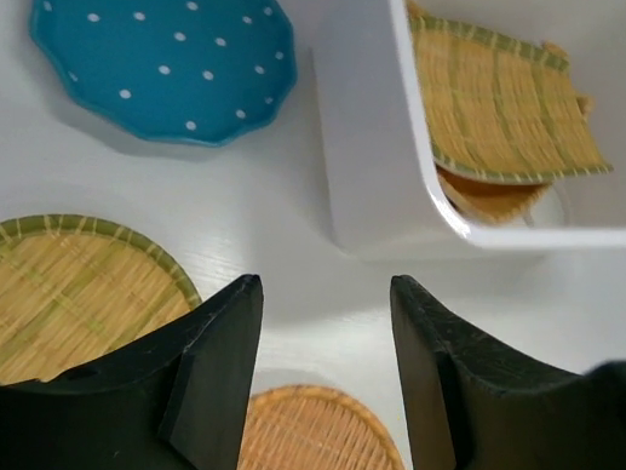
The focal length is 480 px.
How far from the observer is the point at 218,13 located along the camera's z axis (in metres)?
0.405

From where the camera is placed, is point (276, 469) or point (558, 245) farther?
point (276, 469)

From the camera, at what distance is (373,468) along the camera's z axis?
35.0cm

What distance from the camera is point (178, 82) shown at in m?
0.374

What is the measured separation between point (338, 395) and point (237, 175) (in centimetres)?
18.6

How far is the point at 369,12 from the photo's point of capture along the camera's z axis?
30.0 centimetres

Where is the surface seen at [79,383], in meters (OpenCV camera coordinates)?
(-0.032, 0.021, 0.067)

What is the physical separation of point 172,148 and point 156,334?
0.290 metres

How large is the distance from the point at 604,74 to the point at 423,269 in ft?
0.941

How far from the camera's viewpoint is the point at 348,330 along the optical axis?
15.16 inches

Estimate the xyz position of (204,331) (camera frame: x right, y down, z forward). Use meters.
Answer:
(-0.022, 0.020, 0.098)

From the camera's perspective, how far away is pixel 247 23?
414mm

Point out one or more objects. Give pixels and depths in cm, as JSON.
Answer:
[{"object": "orange woven plate", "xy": [490, 198], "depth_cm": 37.7}, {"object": "round yellow-green plate", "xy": [55, 291], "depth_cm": 30.0}, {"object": "teal dotted plate", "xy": [164, 36], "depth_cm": 37.9}, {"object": "round orange plate", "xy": [309, 454], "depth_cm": 33.4}]

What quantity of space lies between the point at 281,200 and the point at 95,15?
7.68 inches

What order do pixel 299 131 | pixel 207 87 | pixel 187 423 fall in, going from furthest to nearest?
1. pixel 299 131
2. pixel 207 87
3. pixel 187 423

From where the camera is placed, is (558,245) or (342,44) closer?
(558,245)

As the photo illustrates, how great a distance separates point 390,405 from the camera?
384mm

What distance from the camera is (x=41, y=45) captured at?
12.79 inches
